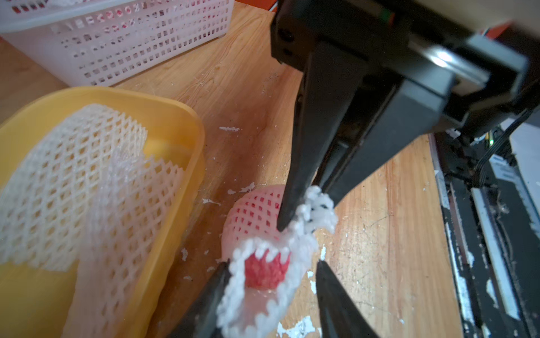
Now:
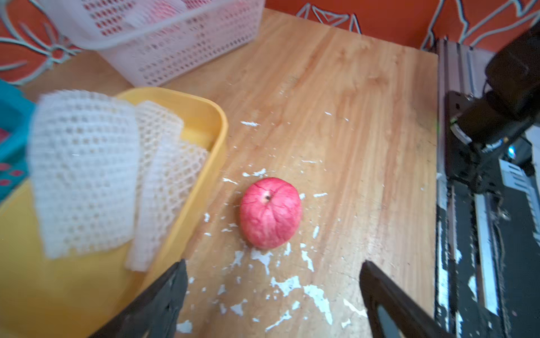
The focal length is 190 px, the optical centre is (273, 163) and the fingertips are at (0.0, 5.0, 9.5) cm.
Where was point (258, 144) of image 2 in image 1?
[242, 152]
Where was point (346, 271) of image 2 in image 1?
[364, 298]
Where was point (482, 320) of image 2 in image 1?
[507, 329]
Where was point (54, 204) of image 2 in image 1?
out of view
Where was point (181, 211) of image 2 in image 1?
[147, 259]
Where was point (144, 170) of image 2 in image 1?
[89, 200]
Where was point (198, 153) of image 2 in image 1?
[168, 172]
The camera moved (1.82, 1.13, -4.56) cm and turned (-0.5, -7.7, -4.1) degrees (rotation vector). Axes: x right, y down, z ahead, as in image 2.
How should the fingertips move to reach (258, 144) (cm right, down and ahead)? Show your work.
Match in image 1: (242, 152)
Lens distortion: small
Corrected for the turn = (242, 152) rotated by (0.5, 7.7, 4.1) degrees = (269, 149)
Disparity in x = 269 - 258 = 11 px
Pixels from centre = 269 - 273 = -4 px
Depth = (focal length · move right - pixels from centre · move ahead) / disparity = (190 · 1.82 - (-4) · (-4.56)) / 11 = (345.8 - 18.24) / 11 = 327.56 / 11 = 29.8 cm
Right of the camera = (x - centre x) · depth / focal length = (258 - 273) · 29.8 / 190 = -2.4 cm
Down from the camera = (y - centre y) · depth / focal length = (144 - 163) · 29.8 / 190 = -3.0 cm
From the fingertips = (right, down, depth) - fingertips = (-2.4, -3.0, 29.8) - (0.0, 5.0, 9.5) = (-2.4, -8.0, 20.3) cm
Would the fingertips close on that exact spot? no
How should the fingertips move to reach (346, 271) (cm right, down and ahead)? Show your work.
Match in image 1: (364, 298)
Lens distortion: small
Corrected for the turn = (364, 298) rotated by (0.5, 7.7, 4.1) degrees = (386, 313)
Disparity in y = 313 - 271 = 42 px
Pixels from centre = 313 - 163 = 150 px
Depth = (focal length · move down - pixels from centre · move ahead) / disparity = (190 · 1.13 - 150 · (-4.56)) / 42 = (214.7 - (-684)) / 42 = 898.7 / 42 = 21.4 cm
Right of the camera ≈ 8.3 cm
Down from the camera ≈ 11.5 cm
From the fingertips = (right, down, depth) - fingertips = (8.3, 11.5, 21.4) - (0.0, 5.0, 9.5) = (8.3, 6.5, 11.9) cm
Would the fingertips close on that exact spot? no
